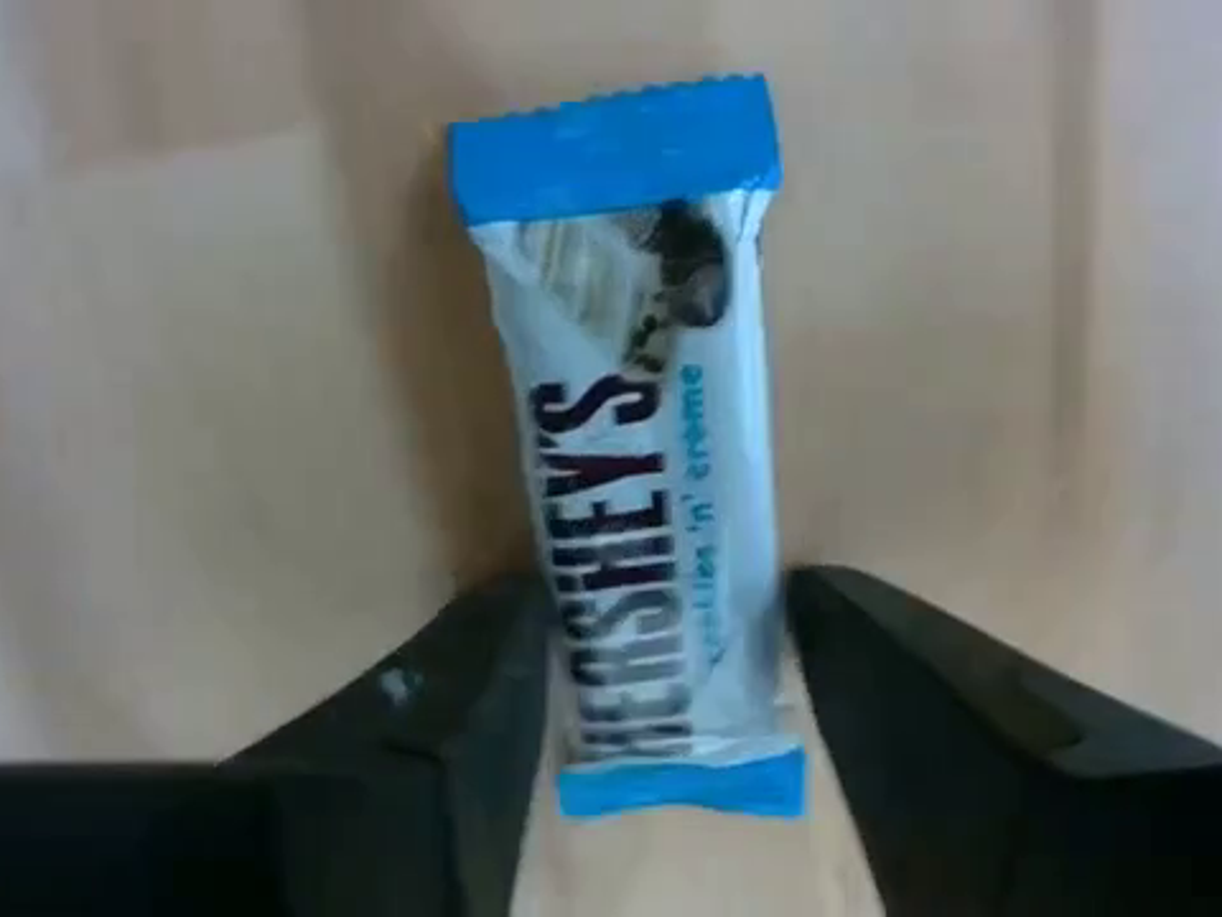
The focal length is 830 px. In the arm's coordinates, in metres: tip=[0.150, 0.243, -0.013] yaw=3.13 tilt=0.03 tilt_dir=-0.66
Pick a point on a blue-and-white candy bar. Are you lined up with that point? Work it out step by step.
Blue-and-white candy bar: at (642, 436)
Going straight down, the gripper lands at: (696, 595)
Gap right in the image ≈ -0.007 m
Gap up in the image ≈ 0.028 m
Image right, in the arm's axes = (cos(yaw), sin(yaw)) = (cos(3.13), sin(3.13)) = (-1.000, 0.012)
Image up, in the arm's axes = (-sin(yaw), cos(yaw)) = (-0.012, -1.000)
Move = gap right · image right + gap up · image up = -0.007 · (-1.000, 0.012) + 0.028 · (-0.012, -1.000) = (0.007, -0.028) m
Target = tip + move = (0.150, 0.243) + (0.007, -0.028) = (0.157, 0.215) m
Length of the move = √(0.007² + (-0.028)²) = 0.029 m
Lined up (within 0.02 m)? 0.029 ≥ 0.02, so no
